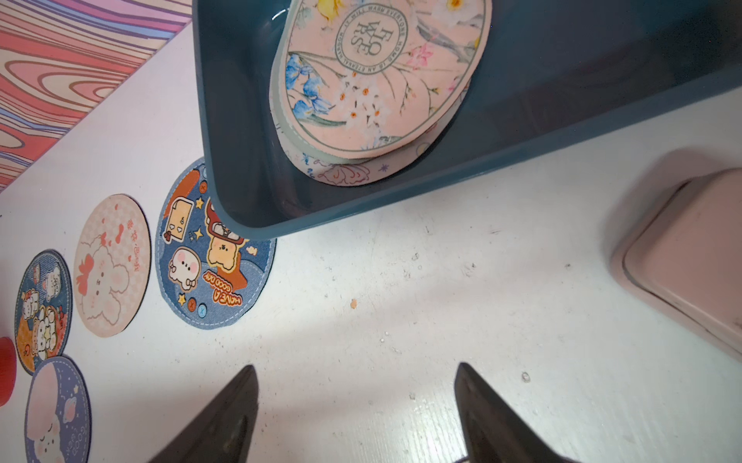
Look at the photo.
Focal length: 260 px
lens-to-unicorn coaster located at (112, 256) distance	353 mm
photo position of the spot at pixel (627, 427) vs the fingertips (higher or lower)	lower
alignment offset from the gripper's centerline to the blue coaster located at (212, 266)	left by 159 mm, down by 69 mm
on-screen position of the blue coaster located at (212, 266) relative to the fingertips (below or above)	above
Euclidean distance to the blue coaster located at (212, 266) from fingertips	243 mm
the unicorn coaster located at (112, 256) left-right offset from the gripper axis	left by 338 mm
